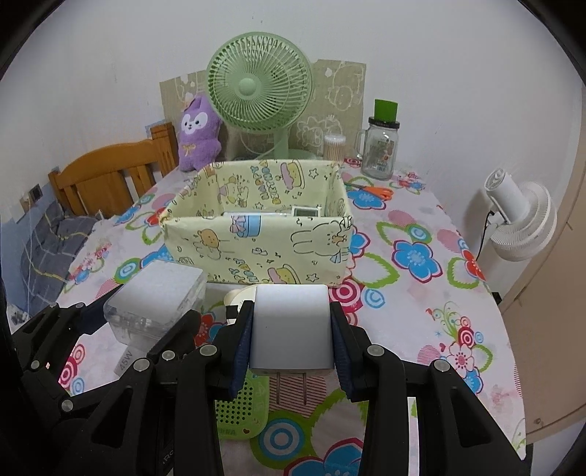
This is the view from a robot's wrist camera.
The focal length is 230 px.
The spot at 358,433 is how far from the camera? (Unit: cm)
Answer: 13.9
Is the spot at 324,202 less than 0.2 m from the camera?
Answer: no
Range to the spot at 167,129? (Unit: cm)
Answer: 53.3
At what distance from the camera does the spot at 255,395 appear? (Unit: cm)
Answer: 16.3
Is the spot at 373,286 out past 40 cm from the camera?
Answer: no
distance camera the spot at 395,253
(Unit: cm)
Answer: 29.9
